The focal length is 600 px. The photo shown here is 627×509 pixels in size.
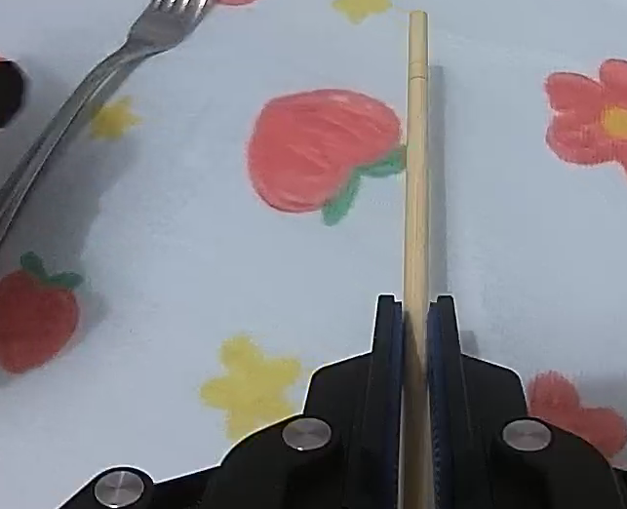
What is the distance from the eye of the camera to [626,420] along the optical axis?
133 millimetres

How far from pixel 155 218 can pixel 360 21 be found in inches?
4.10

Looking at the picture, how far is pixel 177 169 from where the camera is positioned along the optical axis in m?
0.188

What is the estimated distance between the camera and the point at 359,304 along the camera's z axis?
0.158m

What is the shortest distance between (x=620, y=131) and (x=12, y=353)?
0.666ft

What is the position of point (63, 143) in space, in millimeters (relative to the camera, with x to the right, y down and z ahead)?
(-90, -36, 199)

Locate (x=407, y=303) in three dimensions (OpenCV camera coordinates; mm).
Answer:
(20, 11, 129)

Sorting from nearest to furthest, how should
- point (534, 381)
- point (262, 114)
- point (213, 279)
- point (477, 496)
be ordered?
point (477, 496)
point (534, 381)
point (213, 279)
point (262, 114)

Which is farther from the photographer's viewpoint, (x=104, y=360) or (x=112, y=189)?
(x=112, y=189)

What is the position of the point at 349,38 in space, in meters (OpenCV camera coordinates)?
(0.012, -0.078, 0.207)

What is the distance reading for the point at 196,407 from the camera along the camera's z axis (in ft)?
0.493

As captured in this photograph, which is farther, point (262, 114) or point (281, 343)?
point (262, 114)

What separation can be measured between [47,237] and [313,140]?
3.63 inches

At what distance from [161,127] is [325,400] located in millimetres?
133

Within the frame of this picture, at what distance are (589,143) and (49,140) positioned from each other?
0.605ft

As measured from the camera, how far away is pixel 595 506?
2.54 inches

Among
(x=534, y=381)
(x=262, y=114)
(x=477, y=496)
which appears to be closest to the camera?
(x=477, y=496)

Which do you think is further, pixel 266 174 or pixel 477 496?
pixel 266 174

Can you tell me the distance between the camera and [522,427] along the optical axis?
8.1cm

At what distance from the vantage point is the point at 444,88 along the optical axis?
0.190 metres

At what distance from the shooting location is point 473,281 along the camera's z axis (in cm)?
15.7

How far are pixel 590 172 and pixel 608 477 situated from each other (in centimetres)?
12.2

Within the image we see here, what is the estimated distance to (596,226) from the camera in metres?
0.159
